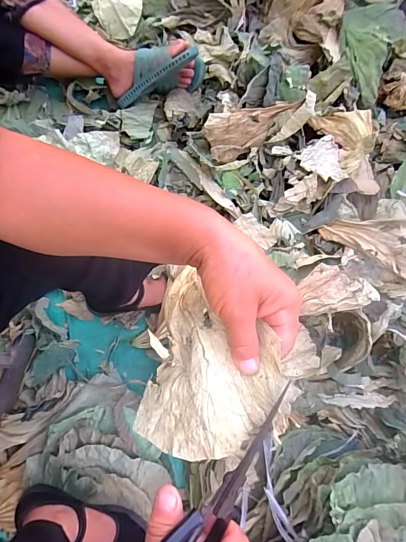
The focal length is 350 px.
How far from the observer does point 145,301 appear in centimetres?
67.7

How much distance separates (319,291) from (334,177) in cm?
24.7

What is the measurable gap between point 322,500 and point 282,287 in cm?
38.1

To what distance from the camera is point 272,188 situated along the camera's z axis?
2.534 feet

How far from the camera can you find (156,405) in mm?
291

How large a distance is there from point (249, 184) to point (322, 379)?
42.5cm

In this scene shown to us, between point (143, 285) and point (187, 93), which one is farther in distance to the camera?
point (187, 93)

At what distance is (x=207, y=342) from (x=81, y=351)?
48.8cm

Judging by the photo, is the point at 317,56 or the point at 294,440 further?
the point at 317,56

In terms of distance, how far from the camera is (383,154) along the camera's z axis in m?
0.813

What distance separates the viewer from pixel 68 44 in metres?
0.749

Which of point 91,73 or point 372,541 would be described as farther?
point 91,73

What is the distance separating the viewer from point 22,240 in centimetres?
27.3

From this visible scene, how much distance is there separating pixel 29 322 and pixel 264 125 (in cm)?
62.6

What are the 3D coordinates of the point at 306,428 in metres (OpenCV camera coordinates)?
(0.171, 0.260, 0.581)

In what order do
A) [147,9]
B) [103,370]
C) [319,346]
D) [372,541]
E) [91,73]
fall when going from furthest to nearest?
[147,9] → [91,73] → [103,370] → [319,346] → [372,541]

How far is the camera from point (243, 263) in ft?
0.826

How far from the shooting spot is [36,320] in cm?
67.9

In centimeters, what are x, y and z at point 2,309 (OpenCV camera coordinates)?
(-23.1, 4.4, 39.8)

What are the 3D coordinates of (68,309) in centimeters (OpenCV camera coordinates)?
(-27.2, 7.7, 69.9)

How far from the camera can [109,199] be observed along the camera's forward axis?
0.254 metres

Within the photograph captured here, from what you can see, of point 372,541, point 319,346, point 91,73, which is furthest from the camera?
point 91,73

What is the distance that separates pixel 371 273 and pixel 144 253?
0.490 m
